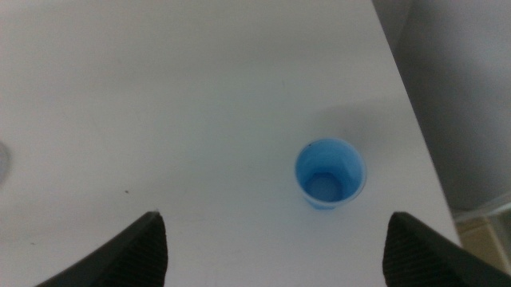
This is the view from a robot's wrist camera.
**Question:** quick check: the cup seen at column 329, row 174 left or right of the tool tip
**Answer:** right

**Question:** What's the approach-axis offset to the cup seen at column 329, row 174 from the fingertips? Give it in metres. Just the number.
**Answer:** 0.291

